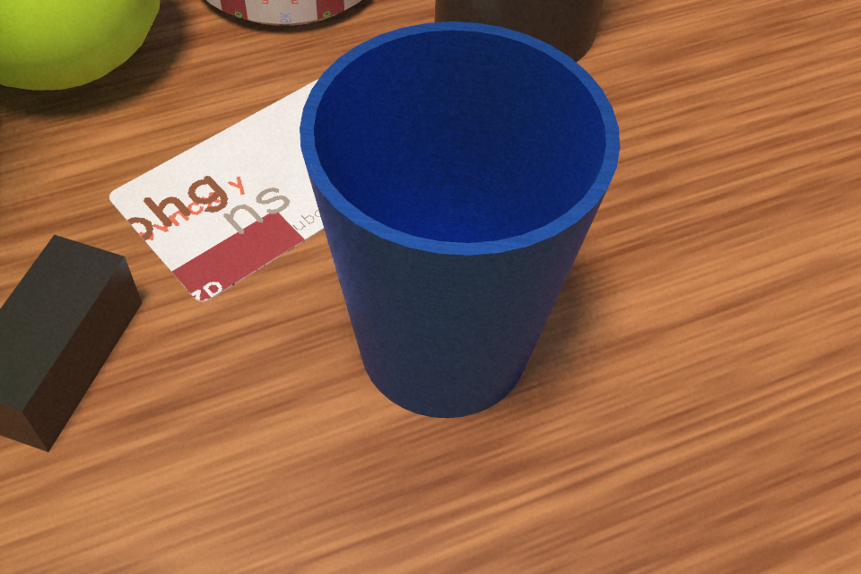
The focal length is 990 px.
Along the camera's viewing axis, the cup at <461, 176> is 0.264 meters out.
The picture puts the card at <228, 201> at a depth of 0.312 meters.
The distance from the card at <228, 201> to the block at <59, 336> is 0.076 meters.
The direct distance between the spot at <752, 281> and the cup at <461, 176> works out to 0.100 meters.
The z-distance from the camera to the block at <59, 336> is 0.255 meters.
